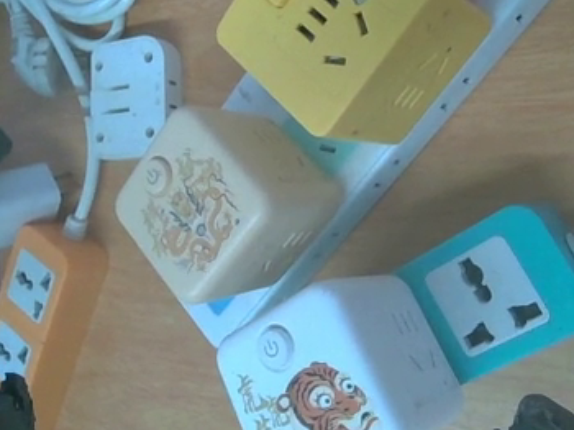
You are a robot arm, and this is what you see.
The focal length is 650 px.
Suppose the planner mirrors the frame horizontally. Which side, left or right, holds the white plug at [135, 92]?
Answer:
right
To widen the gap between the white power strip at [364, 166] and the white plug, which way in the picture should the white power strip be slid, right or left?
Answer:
right
